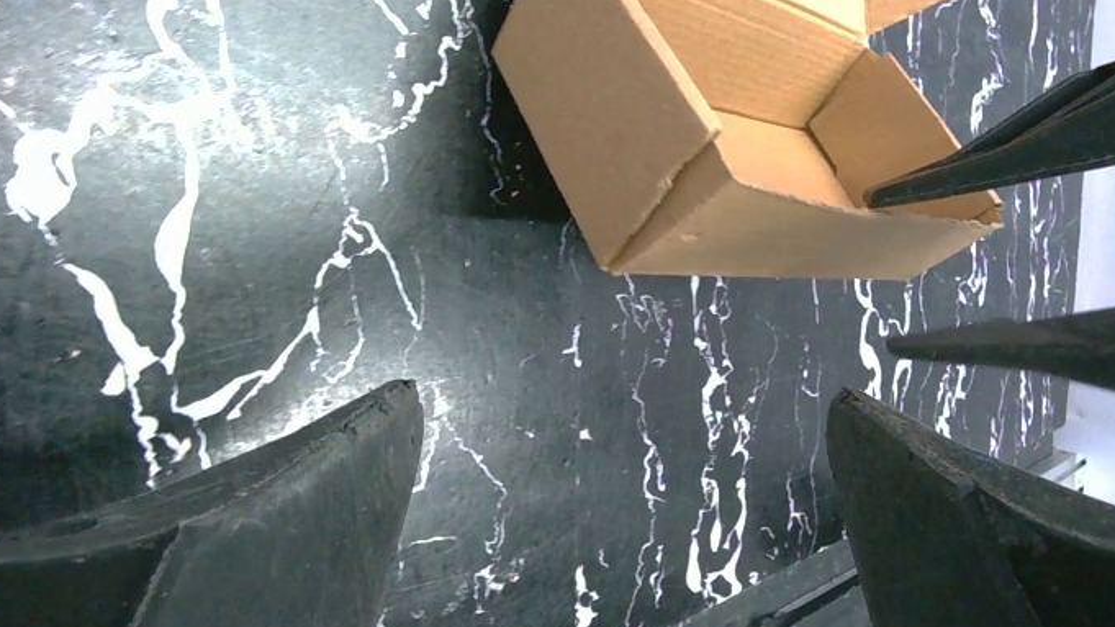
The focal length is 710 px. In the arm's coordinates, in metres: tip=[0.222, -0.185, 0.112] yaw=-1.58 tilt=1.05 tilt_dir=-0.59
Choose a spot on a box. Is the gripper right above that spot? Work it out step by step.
Box: at (753, 89)
Where the gripper would land: (407, 358)
Gap right in the image ≈ 0.154 m
Gap up in the image ≈ 0.106 m
Image right, in the arm's axes = (cos(yaw), sin(yaw)) = (cos(-1.58), sin(-1.58)) = (-0.009, -1.000)
Image up, in the arm's axes = (-sin(yaw), cos(yaw)) = (1.000, -0.009)
Move = gap right × image right + gap up × image up = 0.154 × (-0.009, -1.000) + 0.106 × (1.000, -0.009) = (0.105, -0.155) m
Target = tip + move = (0.222, -0.185) + (0.105, -0.155) = (0.327, -0.340) m
Distance to move = √(0.105² + (-0.155)²) = 0.187 m
Lined up (within 0.02 m)? 0.187 ≥ 0.02, so no
